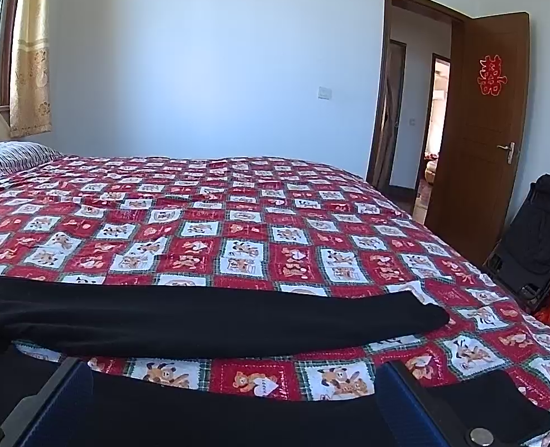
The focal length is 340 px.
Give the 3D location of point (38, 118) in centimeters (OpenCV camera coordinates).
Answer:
(-141.2, -69.4, 166.5)

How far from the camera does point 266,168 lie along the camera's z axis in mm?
1546

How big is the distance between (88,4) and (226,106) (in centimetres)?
141.0

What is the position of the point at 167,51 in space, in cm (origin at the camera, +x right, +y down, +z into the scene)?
(-74.7, -129.4, 221.4)

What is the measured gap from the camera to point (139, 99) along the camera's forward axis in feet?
7.535

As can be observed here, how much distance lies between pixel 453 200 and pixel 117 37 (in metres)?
3.028

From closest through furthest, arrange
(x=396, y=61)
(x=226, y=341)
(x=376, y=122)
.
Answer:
1. (x=226, y=341)
2. (x=376, y=122)
3. (x=396, y=61)

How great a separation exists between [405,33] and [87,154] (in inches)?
157.17

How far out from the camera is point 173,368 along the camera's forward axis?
33.7cm

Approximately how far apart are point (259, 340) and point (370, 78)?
2.569 m

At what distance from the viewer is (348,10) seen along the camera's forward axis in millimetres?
2268

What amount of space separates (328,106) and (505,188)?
147.3cm

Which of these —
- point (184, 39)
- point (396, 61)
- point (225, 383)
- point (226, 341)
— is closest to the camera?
point (225, 383)

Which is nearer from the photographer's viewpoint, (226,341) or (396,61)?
(226,341)

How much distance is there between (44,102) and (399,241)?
2050 millimetres

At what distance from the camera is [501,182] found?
2149mm

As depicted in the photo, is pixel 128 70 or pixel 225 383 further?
pixel 128 70

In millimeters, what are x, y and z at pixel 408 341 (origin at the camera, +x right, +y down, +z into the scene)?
(187, 154, 424)

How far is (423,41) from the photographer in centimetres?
383.0

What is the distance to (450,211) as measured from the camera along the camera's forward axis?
278.2 cm

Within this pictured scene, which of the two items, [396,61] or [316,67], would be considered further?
[396,61]

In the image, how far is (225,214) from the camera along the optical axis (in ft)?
2.728

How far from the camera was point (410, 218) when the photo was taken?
1.085 metres
